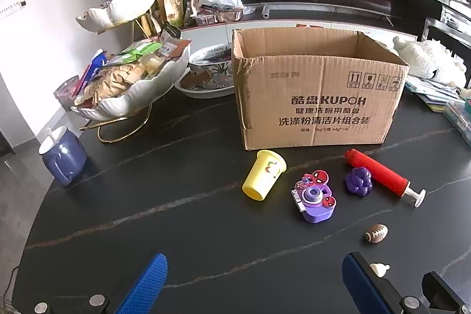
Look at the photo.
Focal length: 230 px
Would the cardboard box at (x=307, y=86) get closer to the centre if the camera's view shifted left?
Answer: no
If a camera held a short fixed distance away must tile images to capture a whole object, which of the yellow cup or the cardboard box at (x=307, y=86) would need fewer tiles?
Answer: the yellow cup
Which of the yellow cup or the cardboard box at (x=307, y=86) would need the larger backdrop to be photographed in full?
Answer: the cardboard box
Is the cardboard box at (x=307, y=86) closest to the right or left edge of the photo?
Answer: right
